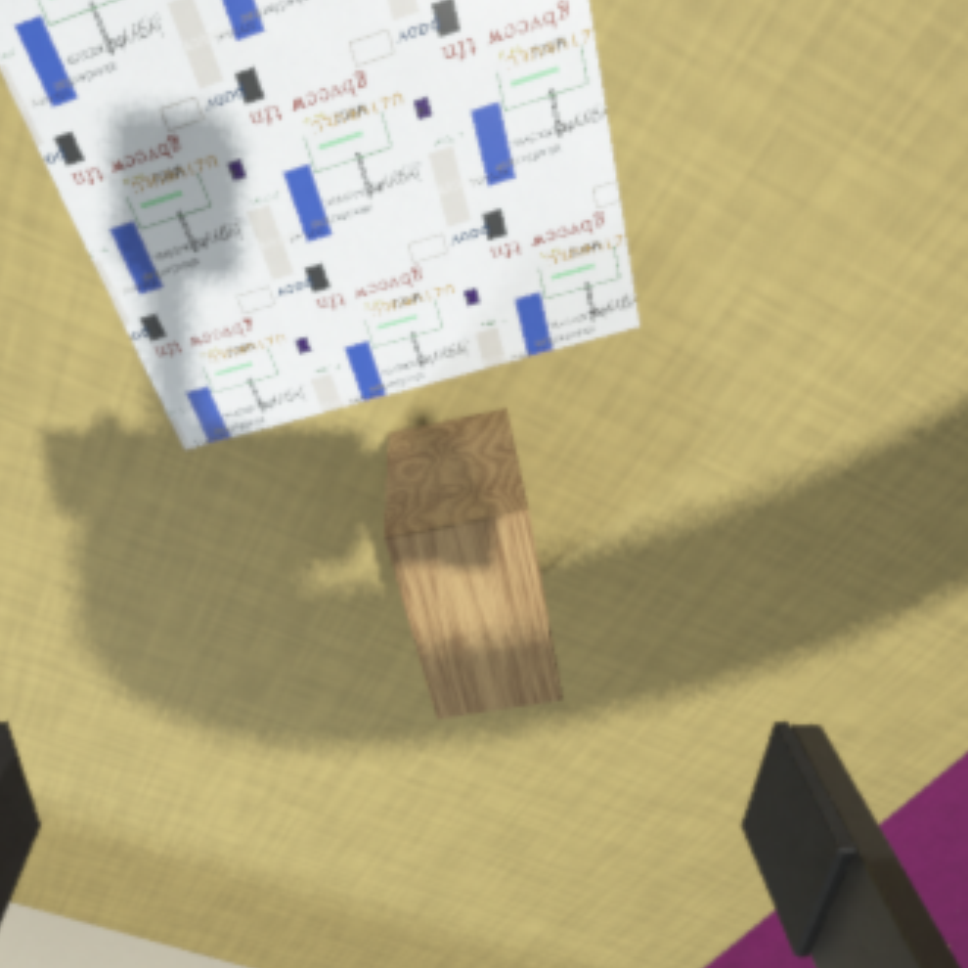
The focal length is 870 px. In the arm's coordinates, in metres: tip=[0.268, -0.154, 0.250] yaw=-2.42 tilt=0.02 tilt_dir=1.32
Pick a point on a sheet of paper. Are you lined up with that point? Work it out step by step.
Sheet of paper: at (318, 162)
Going straight down, the gripper lands at: (403, 248)
Offset right in the picture ≈ -0.033 m
Offset up in the picture ≈ 0.033 m
Picture right, in the arm's axes = (cos(yaw), sin(yaw)) = (cos(-2.42), sin(-2.42)) = (-0.751, -0.661)
Picture up, in the arm's axes = (-sin(yaw), cos(yaw)) = (0.661, -0.751)
Move = offset right × picture right + offset up × picture up = -0.033 × (-0.751, -0.661) + 0.033 × (0.661, -0.751) = (0.047, -0.003) m
Target = tip + move = (0.268, -0.154) + (0.047, -0.003) = (0.315, -0.157) m
Length of the move = √(0.047² + (-0.003)²) = 0.047 m
Lined up (within 0.02 m)? 0.047 ≥ 0.02, so no
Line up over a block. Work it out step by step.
Block: at (467, 564)
Going straight down, the gripper lands at: (403, 248)
Offset right in the picture ≈ 0.026 m
Offset up in the picture ≈ -0.095 m
Picture right, in the arm's axes = (cos(yaw), sin(yaw)) = (cos(-2.42), sin(-2.42)) = (-0.751, -0.661)
Picture up, in the arm's axes = (-sin(yaw), cos(yaw)) = (0.661, -0.751)
Move = offset right × picture right + offset up × picture up = 0.026 × (-0.751, -0.661) + (-0.095) × (0.661, -0.751) = (-0.082, 0.054) m
Target = tip + move = (0.268, -0.154) + (-0.082, 0.054) = (0.186, -0.100) m
Length of the move = √((-0.082)² + 0.054²) = 0.098 m
Already lined up (within 0.02 m)? 0.098 ≥ 0.02, so no
